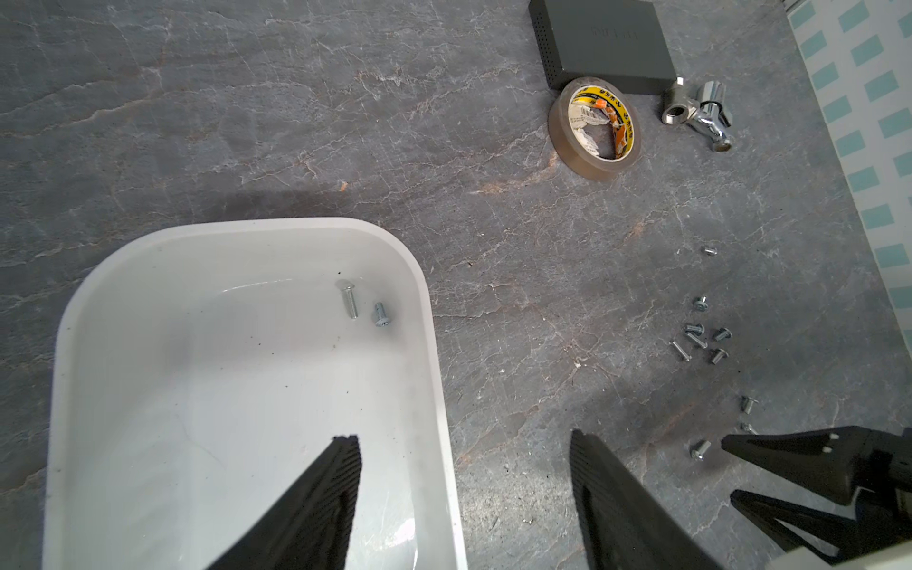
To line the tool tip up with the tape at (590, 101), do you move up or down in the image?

up

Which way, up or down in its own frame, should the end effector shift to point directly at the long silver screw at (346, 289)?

down

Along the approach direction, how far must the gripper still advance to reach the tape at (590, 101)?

31.1 cm

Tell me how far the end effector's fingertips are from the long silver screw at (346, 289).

16.4 cm

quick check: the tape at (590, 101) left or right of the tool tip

right

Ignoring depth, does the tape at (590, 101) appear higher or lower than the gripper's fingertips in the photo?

higher

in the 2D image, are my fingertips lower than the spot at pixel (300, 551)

no

